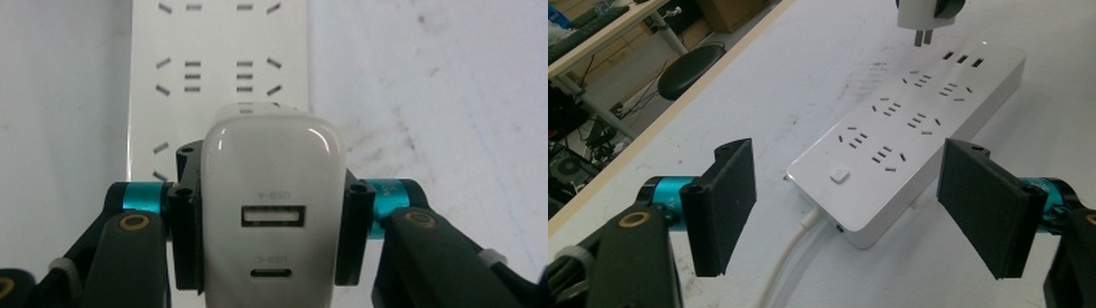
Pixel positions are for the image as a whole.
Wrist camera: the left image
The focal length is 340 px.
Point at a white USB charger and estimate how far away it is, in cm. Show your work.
Location: (271, 223)
Opposite edges: (204, 218), (339, 218)
Apparent size = 339 - 204 = 135 px
Physical size ≈ 3.3 cm
Distance = focal length · physical size / apparent size = 340 · 3.3 / 135 = 8.3 cm
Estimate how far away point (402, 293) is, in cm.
6.9
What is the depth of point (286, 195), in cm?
8.1
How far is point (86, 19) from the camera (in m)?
0.197
